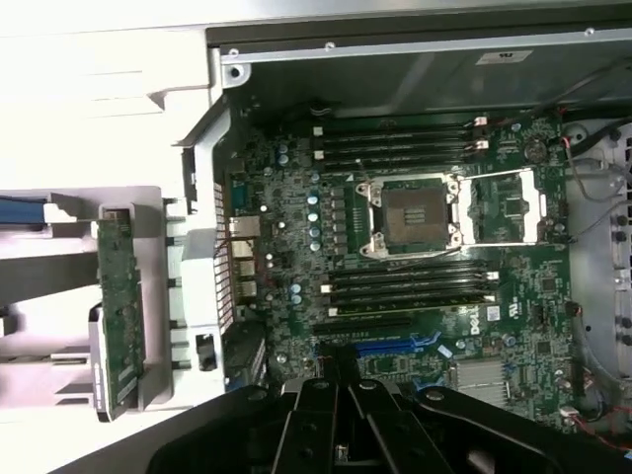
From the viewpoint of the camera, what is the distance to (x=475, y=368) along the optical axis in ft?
1.16

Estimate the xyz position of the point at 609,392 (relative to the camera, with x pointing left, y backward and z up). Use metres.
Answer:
(-0.277, -0.361, -0.142)

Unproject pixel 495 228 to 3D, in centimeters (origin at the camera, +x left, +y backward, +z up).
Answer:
(-16.6, -35.6, 1.2)

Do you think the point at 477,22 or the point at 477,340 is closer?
the point at 477,22

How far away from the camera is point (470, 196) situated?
0.34m

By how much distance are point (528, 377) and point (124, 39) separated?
495mm

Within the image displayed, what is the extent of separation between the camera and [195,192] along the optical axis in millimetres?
219

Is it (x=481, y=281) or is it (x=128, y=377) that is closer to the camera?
(x=128, y=377)

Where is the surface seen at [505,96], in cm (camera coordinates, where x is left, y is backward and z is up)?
(-15.8, -32.0, 12.1)

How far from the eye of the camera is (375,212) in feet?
1.15

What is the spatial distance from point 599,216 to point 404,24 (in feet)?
0.98

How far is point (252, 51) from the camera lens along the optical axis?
20.1 centimetres

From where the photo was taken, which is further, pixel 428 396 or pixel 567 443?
pixel 428 396

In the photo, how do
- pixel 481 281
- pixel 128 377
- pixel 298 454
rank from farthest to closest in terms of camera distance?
pixel 481 281
pixel 128 377
pixel 298 454

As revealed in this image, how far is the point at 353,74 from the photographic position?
25.2cm

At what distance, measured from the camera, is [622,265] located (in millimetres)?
372

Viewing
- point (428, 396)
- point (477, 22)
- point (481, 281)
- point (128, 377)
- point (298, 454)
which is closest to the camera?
point (298, 454)

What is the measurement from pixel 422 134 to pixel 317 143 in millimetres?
97

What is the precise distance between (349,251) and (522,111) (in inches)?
8.10

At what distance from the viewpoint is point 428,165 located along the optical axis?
1.155ft

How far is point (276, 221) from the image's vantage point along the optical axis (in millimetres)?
351

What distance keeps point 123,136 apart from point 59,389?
0.25 metres

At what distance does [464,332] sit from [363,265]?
0.11 meters
